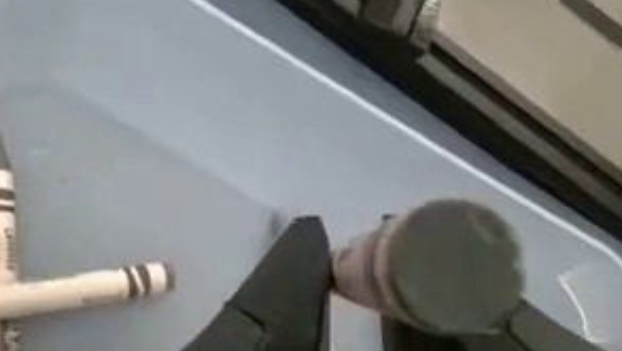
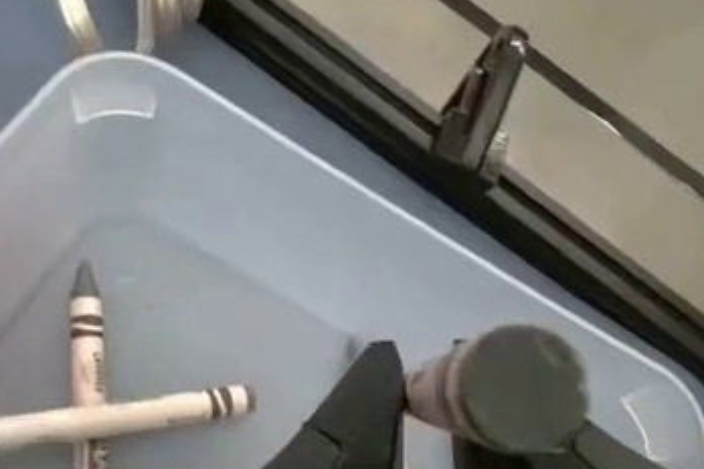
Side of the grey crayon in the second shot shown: right.
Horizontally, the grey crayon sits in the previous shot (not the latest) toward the right.
